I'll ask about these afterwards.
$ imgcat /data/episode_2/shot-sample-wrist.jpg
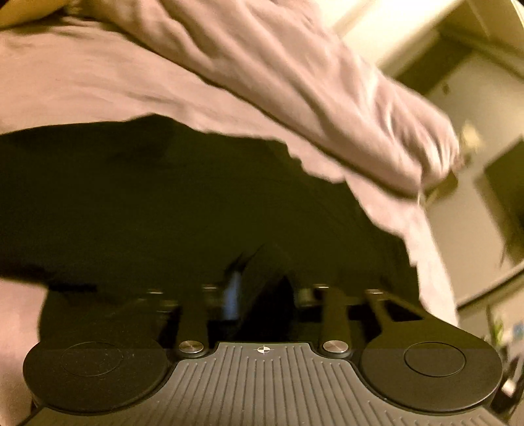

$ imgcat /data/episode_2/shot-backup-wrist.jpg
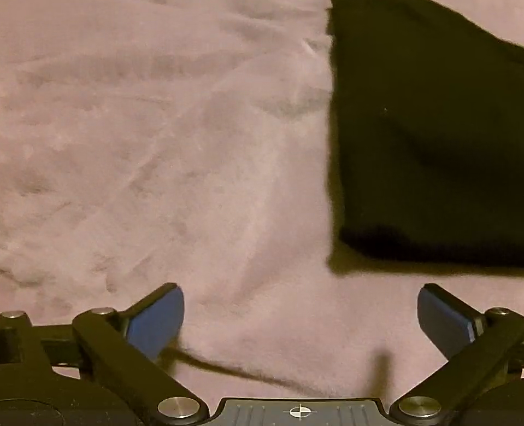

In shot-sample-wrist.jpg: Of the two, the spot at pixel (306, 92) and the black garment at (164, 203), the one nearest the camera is the black garment at (164, 203).
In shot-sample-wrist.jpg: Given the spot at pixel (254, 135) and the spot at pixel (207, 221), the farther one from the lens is the spot at pixel (254, 135).
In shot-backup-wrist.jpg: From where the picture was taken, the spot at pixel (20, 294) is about 19.1cm away.
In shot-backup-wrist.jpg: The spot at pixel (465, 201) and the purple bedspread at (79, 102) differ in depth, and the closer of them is the spot at pixel (465, 201).
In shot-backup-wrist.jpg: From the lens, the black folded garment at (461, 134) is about 21.3cm away.
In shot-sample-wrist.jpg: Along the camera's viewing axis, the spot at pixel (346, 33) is 147.9cm out.
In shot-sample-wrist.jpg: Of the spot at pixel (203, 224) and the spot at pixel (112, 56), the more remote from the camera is the spot at pixel (112, 56).
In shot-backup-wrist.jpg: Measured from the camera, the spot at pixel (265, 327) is 18.4cm away.
